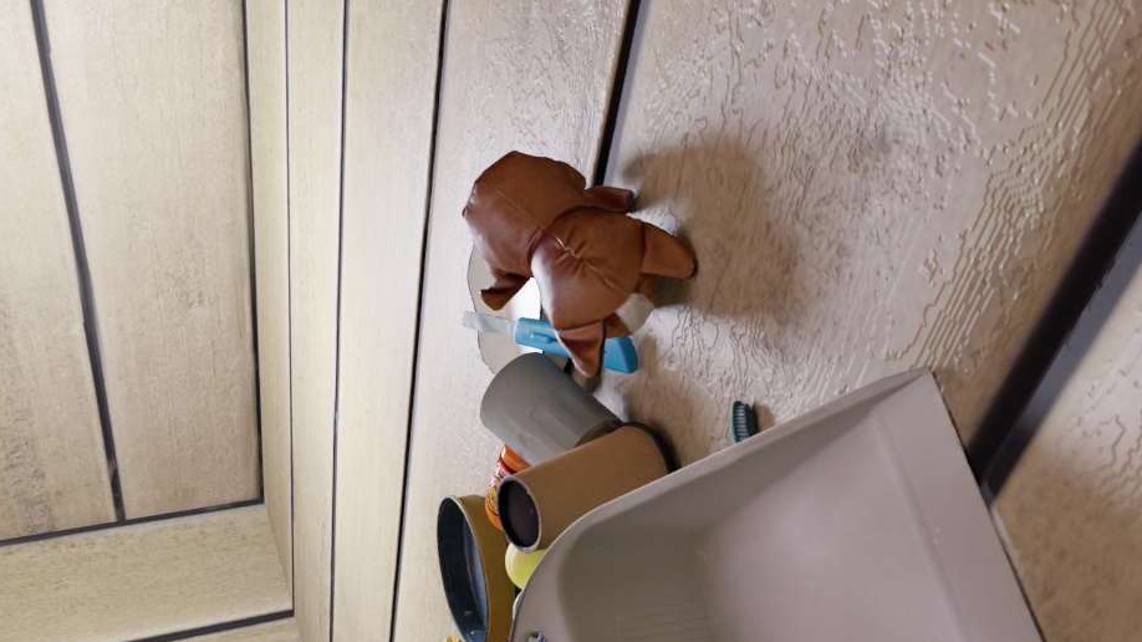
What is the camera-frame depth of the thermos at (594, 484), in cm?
90.2
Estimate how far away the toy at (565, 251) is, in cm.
88.7
